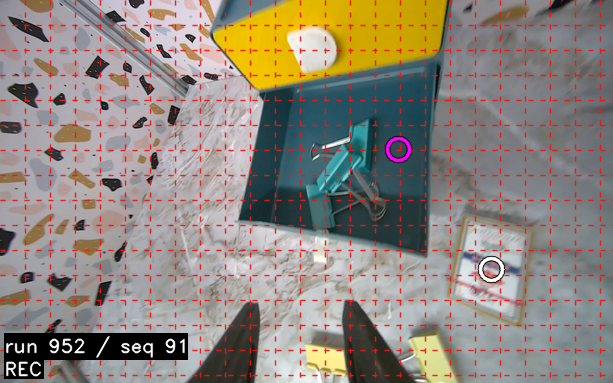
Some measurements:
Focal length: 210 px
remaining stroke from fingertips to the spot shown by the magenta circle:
6.7 inches
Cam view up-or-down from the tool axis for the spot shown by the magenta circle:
up
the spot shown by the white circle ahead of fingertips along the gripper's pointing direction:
3.9 inches
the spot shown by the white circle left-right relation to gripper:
right
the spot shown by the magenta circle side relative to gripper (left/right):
right
